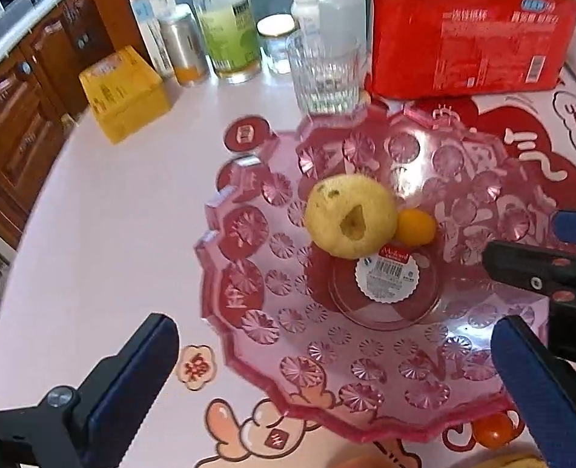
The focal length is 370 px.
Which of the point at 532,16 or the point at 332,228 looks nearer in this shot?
the point at 332,228

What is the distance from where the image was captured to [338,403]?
206mm

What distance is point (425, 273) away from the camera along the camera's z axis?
302mm

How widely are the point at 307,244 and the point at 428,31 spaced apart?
0.254 meters

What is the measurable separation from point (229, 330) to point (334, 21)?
1.246 ft

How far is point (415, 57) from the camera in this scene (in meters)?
0.358

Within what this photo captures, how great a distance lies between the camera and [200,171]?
0.410 m

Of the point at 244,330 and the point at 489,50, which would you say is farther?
the point at 489,50

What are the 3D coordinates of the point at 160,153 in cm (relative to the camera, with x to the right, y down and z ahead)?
(-16.1, -9.7, 43.8)

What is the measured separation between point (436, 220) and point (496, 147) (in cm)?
8.7

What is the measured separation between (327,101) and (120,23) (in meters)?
0.384

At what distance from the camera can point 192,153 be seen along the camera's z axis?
42.8cm

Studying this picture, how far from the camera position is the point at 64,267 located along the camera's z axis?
0.369 meters

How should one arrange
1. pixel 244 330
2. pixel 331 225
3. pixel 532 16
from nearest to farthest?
pixel 244 330 < pixel 331 225 < pixel 532 16

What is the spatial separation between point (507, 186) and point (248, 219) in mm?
220

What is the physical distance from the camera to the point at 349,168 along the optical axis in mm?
336

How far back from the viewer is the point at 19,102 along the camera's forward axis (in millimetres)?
1077

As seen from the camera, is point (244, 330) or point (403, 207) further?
point (403, 207)

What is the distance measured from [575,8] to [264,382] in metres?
0.511

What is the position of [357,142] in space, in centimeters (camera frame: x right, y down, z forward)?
(6.3, -8.4, 33.1)

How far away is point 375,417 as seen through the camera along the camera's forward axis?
0.194m

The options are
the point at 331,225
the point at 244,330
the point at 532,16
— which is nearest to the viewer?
the point at 244,330

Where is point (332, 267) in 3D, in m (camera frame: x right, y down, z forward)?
(0.038, 0.029, 0.317)
